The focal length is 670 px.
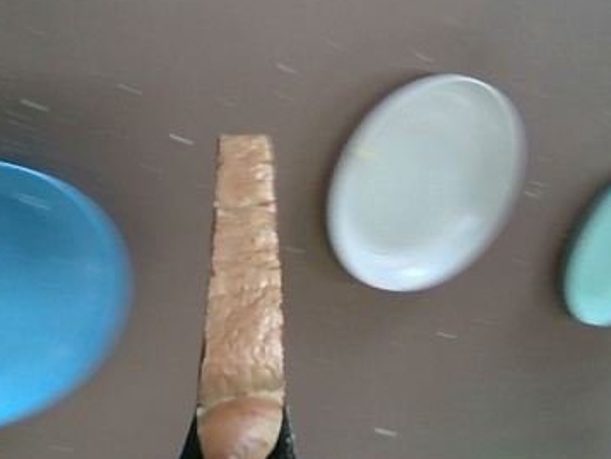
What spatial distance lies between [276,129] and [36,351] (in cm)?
23.7

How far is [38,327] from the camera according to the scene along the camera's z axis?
1.534 feet

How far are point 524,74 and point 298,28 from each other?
0.243m

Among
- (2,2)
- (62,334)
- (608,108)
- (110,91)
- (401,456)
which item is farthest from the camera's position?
(401,456)

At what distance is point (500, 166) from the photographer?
61.7 cm

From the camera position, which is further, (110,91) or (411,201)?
(411,201)

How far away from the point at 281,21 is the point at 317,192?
0.478 ft

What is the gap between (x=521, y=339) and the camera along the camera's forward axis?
0.789m

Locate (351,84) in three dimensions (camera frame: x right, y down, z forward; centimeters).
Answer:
(3.6, -11.4, 51.6)

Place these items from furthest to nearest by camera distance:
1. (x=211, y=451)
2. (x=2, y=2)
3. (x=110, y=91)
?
(x=110, y=91) → (x=2, y=2) → (x=211, y=451)

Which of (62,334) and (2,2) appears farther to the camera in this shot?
(62,334)

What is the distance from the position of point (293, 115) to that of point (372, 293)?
0.682 feet

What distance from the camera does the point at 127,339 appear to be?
0.519 metres

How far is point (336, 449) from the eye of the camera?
0.708m

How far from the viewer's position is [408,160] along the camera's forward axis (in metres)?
0.567

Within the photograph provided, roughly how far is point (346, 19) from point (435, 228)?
223 millimetres

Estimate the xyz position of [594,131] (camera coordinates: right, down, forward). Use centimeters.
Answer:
(29.9, -10.3, 68.9)

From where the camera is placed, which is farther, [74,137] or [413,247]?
[413,247]

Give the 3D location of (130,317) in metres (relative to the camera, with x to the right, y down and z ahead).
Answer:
(-0.134, 0.067, 0.511)

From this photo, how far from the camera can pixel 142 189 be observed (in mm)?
468

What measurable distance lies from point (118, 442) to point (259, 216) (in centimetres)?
45.8

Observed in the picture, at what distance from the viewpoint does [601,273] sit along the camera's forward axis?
79.9 centimetres

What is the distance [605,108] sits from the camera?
0.683 m
